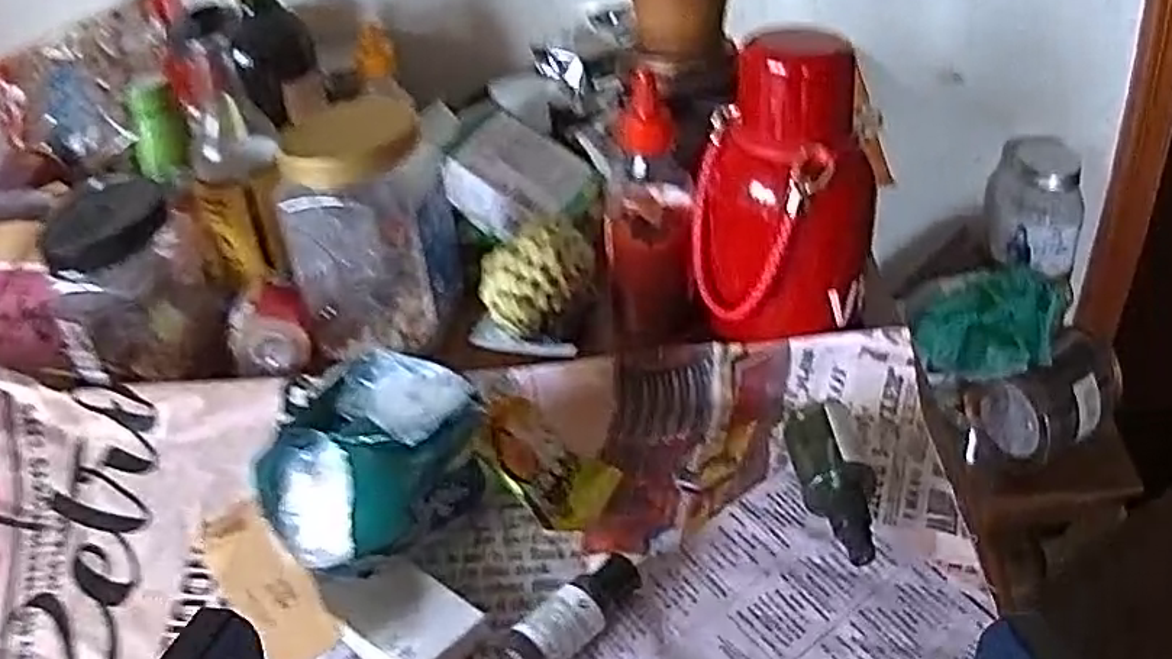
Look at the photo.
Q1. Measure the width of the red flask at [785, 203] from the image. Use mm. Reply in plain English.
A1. In reality, the red flask at [785, 203] is 101 mm wide.

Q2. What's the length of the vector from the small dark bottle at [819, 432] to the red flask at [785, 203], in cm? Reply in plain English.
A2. From the small dark bottle at [819, 432] to the red flask at [785, 203] it is 12.2 cm.

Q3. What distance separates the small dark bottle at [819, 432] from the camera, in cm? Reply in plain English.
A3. Seen from the camera, the small dark bottle at [819, 432] lies at a depth of 46.0 cm.

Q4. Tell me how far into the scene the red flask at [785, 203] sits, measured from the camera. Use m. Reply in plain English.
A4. In this image, the depth of the red flask at [785, 203] is roughly 0.460 m.

